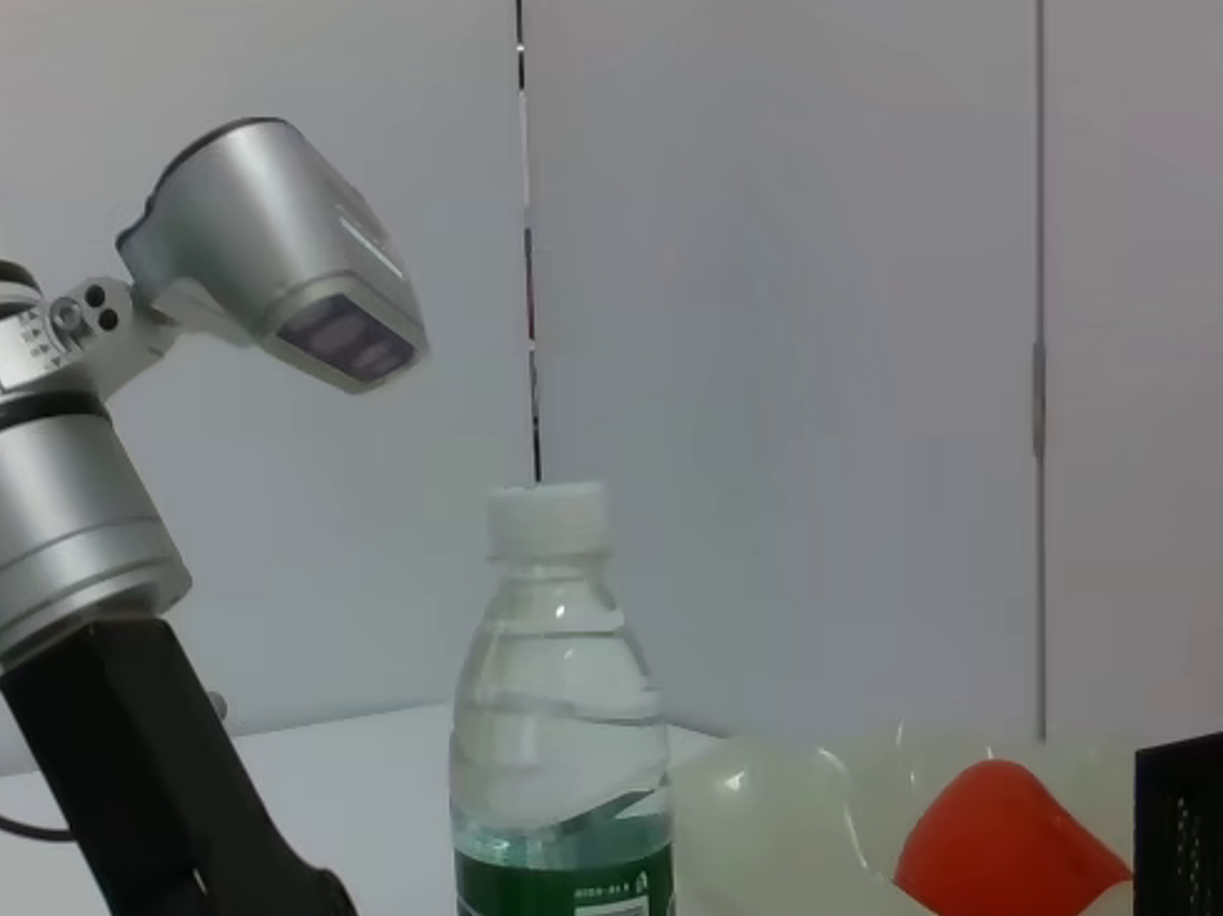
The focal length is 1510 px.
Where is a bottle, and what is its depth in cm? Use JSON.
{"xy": [562, 807], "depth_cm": 38.6}
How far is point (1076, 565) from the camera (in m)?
0.649
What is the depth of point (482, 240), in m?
0.978
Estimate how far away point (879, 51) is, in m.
0.713
